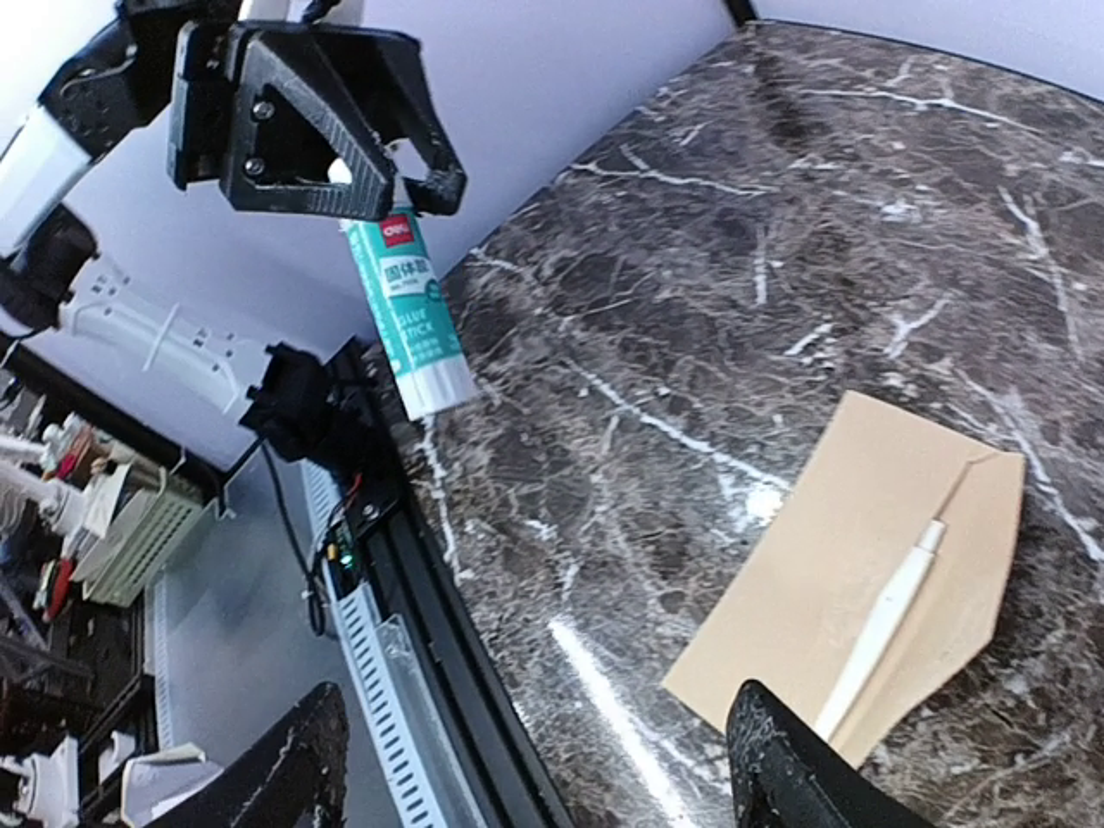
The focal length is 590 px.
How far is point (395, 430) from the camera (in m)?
0.59
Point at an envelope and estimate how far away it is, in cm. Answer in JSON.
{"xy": [884, 470], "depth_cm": 30.6}
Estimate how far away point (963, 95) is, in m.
0.40
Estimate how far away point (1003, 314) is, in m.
0.30
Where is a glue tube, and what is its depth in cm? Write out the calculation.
Pixel: (407, 306)
Edges: (372, 311), (440, 287)
Apparent size = √((440 - 372)² + (311 - 287)²) = 72 px
Physical size ≈ 2.2 cm
Depth = focal length × physical size / apparent size = 590 × 2.2 / 72 = 18.0 cm
